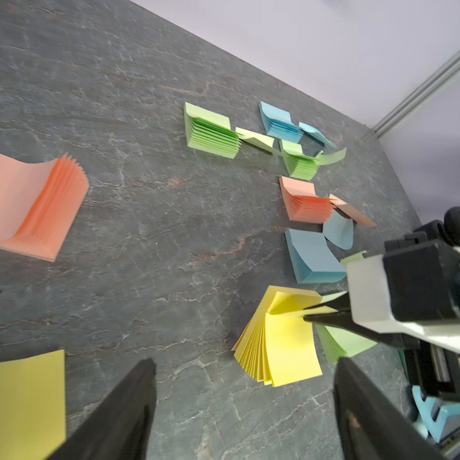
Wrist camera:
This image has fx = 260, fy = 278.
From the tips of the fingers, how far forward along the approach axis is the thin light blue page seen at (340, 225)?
14.3 in
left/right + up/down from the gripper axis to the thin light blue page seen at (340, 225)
right: 7.3 in, down: 4.9 in
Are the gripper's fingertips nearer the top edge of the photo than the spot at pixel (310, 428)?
yes
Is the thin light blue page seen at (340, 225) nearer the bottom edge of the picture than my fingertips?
no
